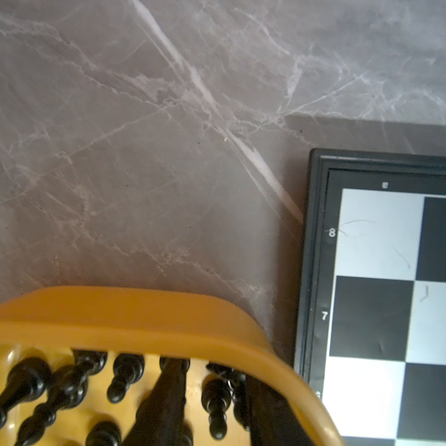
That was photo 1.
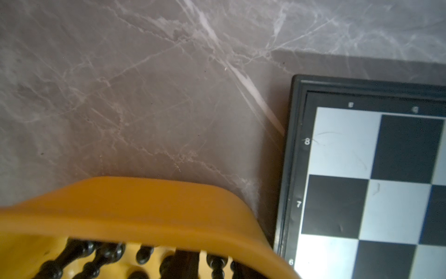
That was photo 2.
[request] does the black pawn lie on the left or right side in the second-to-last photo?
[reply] Left.
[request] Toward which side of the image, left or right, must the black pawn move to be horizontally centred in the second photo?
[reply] Right.
